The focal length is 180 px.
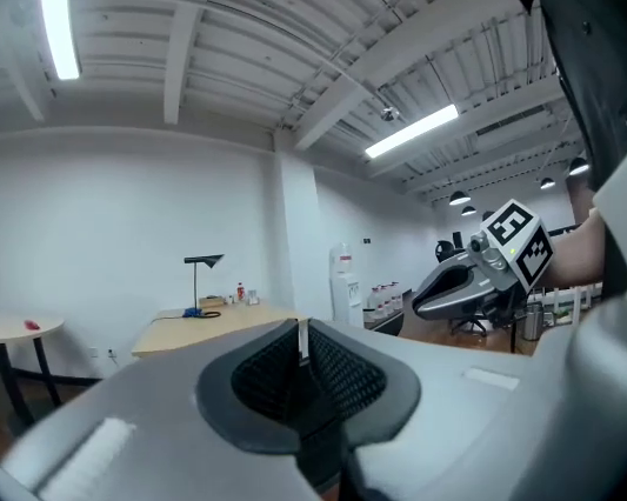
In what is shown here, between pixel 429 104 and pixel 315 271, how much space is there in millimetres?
2898

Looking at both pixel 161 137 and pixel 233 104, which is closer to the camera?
pixel 161 137

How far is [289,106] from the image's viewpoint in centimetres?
178.2

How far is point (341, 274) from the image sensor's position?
2.528 meters

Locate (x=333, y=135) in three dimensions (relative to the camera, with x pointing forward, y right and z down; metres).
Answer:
(2.491, 0.348, -1.843)

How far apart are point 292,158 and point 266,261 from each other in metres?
1.423

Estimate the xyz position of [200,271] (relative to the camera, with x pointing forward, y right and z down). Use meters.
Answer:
(1.605, -1.146, 0.233)

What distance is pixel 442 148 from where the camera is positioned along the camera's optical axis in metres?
2.951

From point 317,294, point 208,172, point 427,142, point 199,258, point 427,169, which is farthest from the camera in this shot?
point 427,169

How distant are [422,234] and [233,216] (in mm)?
5671

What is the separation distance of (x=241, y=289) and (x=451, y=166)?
5.181m

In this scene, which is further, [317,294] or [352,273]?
[352,273]

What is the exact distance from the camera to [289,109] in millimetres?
1832

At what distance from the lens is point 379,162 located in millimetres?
3314

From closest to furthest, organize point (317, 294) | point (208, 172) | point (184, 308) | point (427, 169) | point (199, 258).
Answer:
point (199, 258) < point (184, 308) < point (208, 172) < point (317, 294) < point (427, 169)

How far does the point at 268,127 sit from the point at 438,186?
5.528 m

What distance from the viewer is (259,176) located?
209.1cm

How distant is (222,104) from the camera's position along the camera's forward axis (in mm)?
1526

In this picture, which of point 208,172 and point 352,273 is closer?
point 208,172

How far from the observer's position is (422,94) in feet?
5.378

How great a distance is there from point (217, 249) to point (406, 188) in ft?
16.482

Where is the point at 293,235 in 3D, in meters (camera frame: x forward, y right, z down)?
(2.050, -0.235, -0.172)

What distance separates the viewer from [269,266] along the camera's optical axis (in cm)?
210.1
